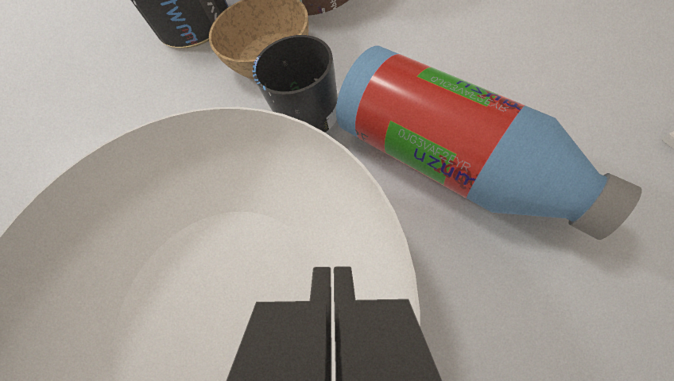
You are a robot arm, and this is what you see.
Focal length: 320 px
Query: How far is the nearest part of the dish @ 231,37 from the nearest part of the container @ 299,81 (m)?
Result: Around 0.01 m.
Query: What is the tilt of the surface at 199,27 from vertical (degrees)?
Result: Around 0 deg.
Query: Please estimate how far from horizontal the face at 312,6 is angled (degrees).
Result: Around 81 deg.
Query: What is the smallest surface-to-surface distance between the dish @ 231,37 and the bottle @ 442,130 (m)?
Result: Around 0.07 m.
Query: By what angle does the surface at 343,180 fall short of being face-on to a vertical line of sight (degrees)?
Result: Around 58 deg.
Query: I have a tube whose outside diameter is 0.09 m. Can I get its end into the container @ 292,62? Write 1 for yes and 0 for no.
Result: 0
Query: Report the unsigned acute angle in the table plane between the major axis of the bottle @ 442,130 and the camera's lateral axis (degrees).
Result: Around 39 deg.
